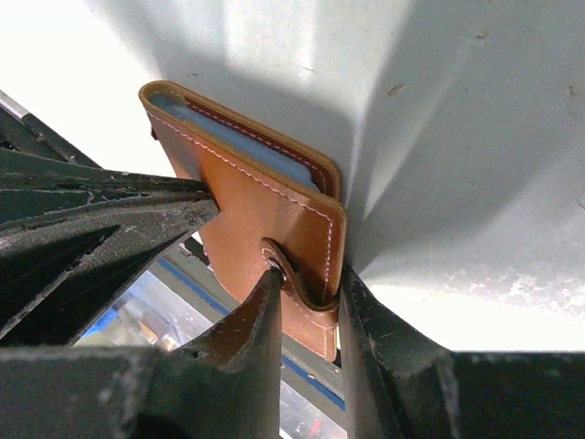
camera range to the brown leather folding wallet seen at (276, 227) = 4.8 inches
